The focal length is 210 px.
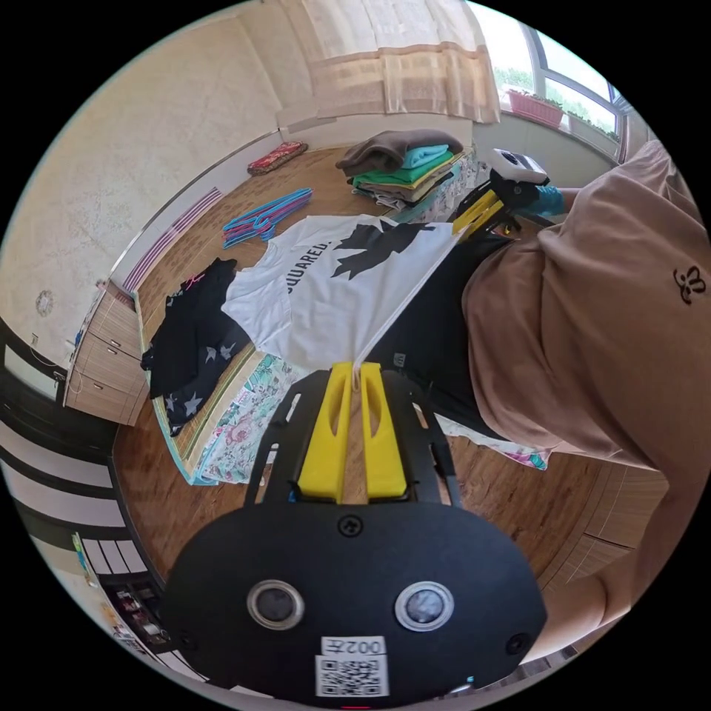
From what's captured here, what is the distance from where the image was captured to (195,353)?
23.74 inches

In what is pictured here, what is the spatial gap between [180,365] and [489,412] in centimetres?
93.9

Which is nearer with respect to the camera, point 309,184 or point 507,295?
point 507,295

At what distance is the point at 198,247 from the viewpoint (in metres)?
1.067

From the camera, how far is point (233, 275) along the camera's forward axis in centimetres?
71.7

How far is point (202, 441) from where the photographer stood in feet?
1.611

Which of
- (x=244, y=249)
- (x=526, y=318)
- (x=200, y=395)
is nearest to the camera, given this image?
(x=526, y=318)

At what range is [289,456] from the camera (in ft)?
0.226

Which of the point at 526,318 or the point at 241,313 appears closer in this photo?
the point at 526,318

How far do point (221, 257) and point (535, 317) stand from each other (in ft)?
4.078

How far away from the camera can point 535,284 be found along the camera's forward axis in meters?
0.232

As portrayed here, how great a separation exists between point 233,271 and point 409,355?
32.57 inches

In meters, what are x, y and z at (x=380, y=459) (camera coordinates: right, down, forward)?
(0.007, 0.035, 0.070)

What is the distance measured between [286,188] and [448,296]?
141.6 centimetres

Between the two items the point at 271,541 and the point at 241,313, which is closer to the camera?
the point at 271,541

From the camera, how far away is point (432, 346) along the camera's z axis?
14.73 inches

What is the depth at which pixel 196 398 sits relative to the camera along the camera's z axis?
0.545 metres

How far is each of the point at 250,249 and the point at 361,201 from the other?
0.544 m

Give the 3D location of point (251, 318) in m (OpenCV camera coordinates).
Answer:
(-0.328, -0.129, 0.580)

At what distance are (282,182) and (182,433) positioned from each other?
68.29 inches

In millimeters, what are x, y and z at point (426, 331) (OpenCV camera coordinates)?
(126, -57, 386)

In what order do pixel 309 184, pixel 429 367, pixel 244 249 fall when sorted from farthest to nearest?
pixel 309 184, pixel 244 249, pixel 429 367

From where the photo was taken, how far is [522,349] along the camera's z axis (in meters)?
0.244
